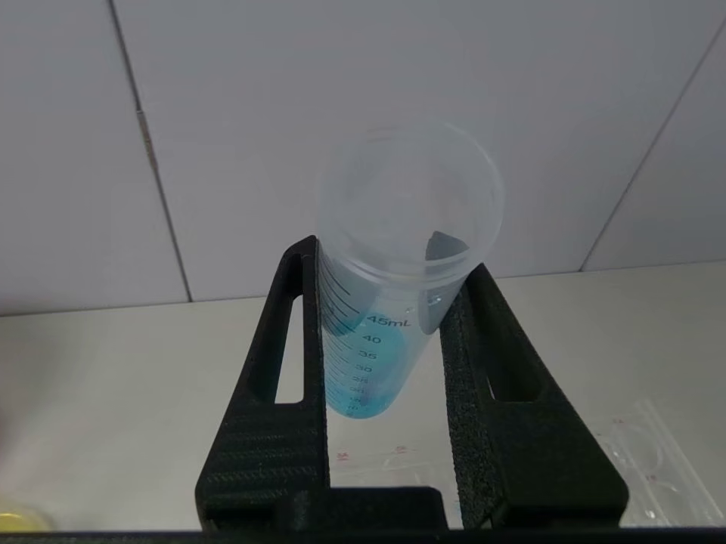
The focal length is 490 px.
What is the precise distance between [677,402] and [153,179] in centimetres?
47.0

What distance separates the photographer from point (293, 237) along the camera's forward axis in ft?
1.388

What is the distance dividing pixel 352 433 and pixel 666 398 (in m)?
0.275

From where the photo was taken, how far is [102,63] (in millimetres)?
289

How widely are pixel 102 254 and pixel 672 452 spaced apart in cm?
49.2

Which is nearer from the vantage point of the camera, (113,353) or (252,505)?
(252,505)

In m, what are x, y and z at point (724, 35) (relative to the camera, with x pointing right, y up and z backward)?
(0.252, 0.166, -0.351)

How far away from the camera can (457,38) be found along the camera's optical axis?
319 millimetres

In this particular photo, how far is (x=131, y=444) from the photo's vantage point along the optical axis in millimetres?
369

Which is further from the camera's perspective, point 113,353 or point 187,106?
point 113,353

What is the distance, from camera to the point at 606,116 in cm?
38.6

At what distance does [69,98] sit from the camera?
0.300m

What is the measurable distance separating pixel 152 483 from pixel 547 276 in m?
0.418

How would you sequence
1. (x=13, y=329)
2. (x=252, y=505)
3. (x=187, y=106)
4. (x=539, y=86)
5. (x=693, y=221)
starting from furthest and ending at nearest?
1. (x=693, y=221)
2. (x=13, y=329)
3. (x=539, y=86)
4. (x=187, y=106)
5. (x=252, y=505)

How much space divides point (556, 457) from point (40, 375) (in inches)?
17.75

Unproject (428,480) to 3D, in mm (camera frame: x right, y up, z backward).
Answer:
(48, -154, -363)

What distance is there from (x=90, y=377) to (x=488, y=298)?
40.4cm

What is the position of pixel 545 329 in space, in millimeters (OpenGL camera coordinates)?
(173, -55, -475)

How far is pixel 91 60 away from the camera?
0.286m

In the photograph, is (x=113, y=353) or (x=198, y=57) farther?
(x=113, y=353)

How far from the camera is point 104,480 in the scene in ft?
1.144

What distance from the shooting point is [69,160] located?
331 millimetres

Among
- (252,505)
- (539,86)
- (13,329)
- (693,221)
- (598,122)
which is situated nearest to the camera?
(252,505)
